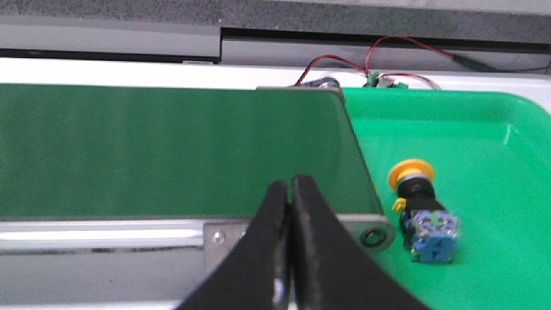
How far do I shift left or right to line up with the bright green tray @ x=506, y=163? 20.9 centimeters right, more or less.
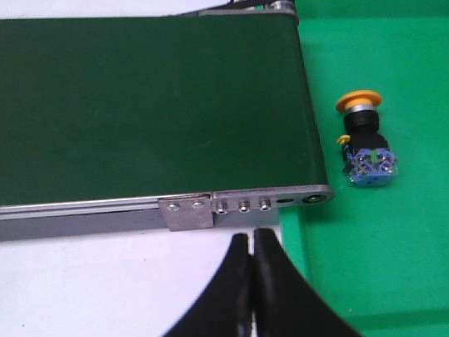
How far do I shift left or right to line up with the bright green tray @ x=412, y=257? 12.0 centimeters right, more or less.
